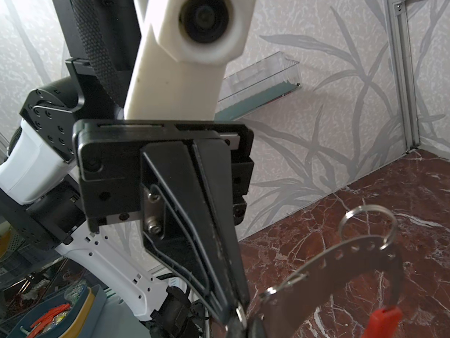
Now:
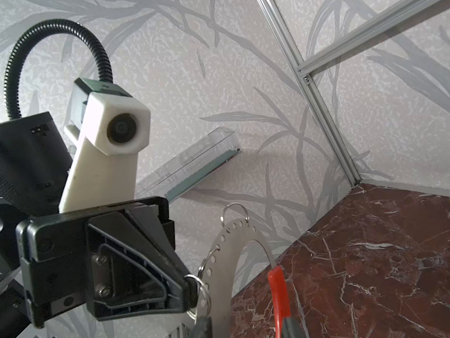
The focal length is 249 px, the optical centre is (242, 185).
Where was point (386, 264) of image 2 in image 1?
[430, 244]
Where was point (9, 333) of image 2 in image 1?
[69, 224]
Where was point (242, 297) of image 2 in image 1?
[267, 234]
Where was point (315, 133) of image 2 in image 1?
[386, 79]
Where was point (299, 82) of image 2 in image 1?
[388, 10]
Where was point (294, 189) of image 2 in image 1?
[342, 140]
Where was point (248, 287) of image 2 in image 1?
[275, 226]
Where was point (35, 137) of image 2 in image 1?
moved
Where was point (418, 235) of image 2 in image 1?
out of view
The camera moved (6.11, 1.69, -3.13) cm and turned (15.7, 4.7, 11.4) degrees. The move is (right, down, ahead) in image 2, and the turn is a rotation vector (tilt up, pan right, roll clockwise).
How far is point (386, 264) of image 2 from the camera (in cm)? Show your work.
Same point in image 1: (430, 244)
Lens distortion: small, but non-square pixels can throw off triangulation
Estimated depth ≈ 51.3 cm
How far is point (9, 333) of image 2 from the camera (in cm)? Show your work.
Same point in image 1: (69, 224)
Lens distortion: small, but non-square pixels can throw off triangulation
Estimated depth ≈ 37.2 cm
